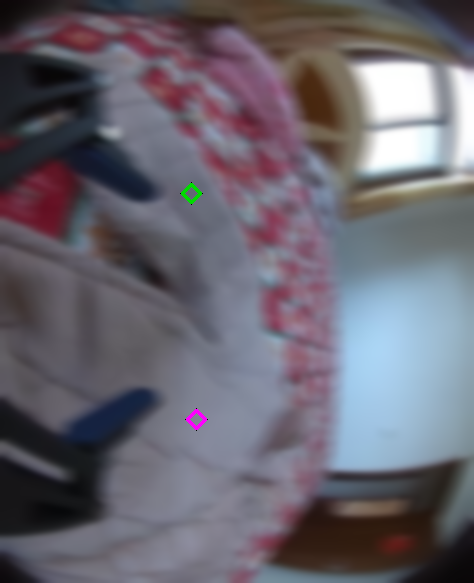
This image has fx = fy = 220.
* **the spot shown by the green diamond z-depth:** 24.0 centimeters
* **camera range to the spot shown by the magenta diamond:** 19.1 centimeters
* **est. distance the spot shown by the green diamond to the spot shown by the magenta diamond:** 24.2 centimeters
